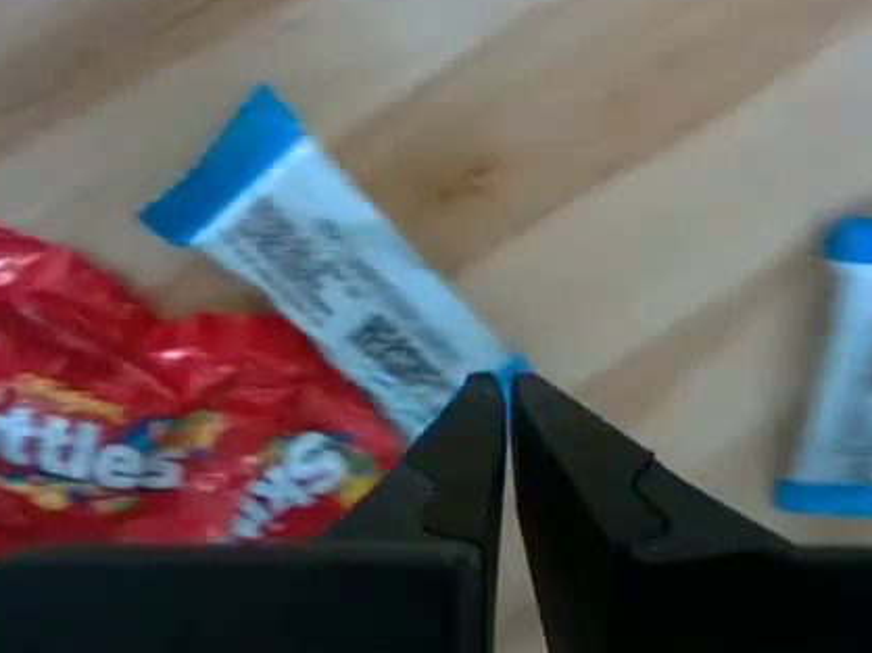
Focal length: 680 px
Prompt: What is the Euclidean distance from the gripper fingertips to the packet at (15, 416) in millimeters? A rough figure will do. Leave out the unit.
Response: 92

